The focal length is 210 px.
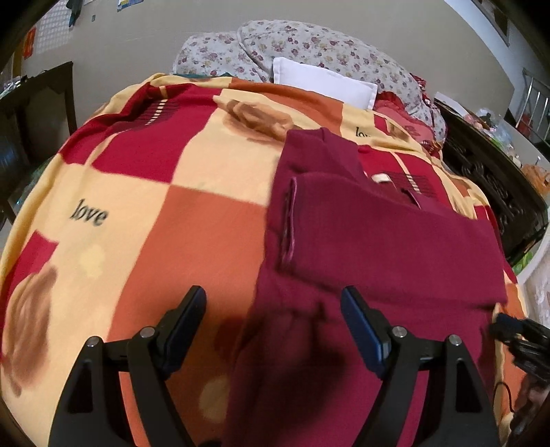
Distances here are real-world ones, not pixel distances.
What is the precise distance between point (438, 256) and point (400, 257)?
67 mm

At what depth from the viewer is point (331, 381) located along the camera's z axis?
0.390ft

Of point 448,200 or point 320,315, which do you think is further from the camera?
point 448,200

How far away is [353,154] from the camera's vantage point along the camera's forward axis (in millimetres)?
207

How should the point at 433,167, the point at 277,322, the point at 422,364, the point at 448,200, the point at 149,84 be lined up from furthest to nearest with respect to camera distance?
1. the point at 433,167
2. the point at 448,200
3. the point at 149,84
4. the point at 277,322
5. the point at 422,364

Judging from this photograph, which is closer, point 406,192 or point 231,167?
point 231,167

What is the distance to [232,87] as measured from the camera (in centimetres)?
33.6

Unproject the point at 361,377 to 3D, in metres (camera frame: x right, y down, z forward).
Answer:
(0.066, 0.109, 0.122)

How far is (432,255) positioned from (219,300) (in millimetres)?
219

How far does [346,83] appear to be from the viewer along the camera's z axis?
60.0cm

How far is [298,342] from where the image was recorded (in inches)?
5.25

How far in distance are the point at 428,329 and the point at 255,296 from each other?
0.17 meters

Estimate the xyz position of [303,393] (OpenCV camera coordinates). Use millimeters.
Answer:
(20, 109, 112)

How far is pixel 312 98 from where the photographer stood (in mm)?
381

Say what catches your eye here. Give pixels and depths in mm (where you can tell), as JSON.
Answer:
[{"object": "floral quilt", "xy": [309, 45]}, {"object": "pale neck label", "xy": [379, 179], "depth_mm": 255}, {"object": "maroon garment", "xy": [378, 248], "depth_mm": 169}, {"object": "white pillow", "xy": [324, 83], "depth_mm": 588}]

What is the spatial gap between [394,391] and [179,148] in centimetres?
25.0

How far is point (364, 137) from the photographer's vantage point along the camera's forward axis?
39.2cm

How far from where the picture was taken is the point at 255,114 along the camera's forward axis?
25.5cm
